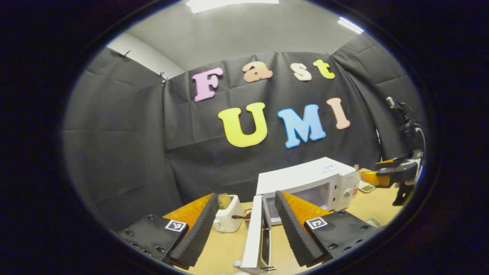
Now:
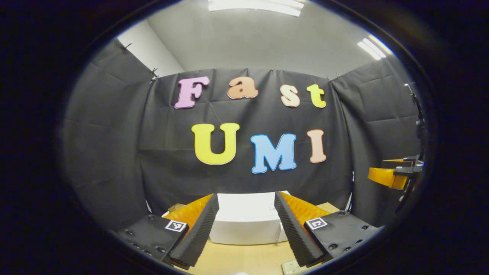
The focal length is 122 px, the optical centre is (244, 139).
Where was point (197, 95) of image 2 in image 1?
[215, 85]
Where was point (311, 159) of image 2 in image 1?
[337, 126]
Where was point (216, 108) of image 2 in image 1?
[237, 93]
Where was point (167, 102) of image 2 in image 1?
[186, 97]
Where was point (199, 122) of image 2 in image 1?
[224, 108]
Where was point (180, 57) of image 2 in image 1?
[179, 61]
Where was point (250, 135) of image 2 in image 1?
[277, 111]
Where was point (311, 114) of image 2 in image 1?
[324, 84]
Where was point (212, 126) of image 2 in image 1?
[238, 110]
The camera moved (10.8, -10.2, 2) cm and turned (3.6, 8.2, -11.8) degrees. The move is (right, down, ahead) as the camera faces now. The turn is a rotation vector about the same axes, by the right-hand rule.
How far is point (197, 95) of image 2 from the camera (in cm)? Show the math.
Match in image 1: (215, 85)
Lens distortion: too large to triangulate
Depth by eye ≈ 90.5 cm
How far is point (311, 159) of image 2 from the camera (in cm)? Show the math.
Match in image 1: (337, 126)
Lens distortion: too large to triangulate
Depth by eye ≈ 87.6 cm
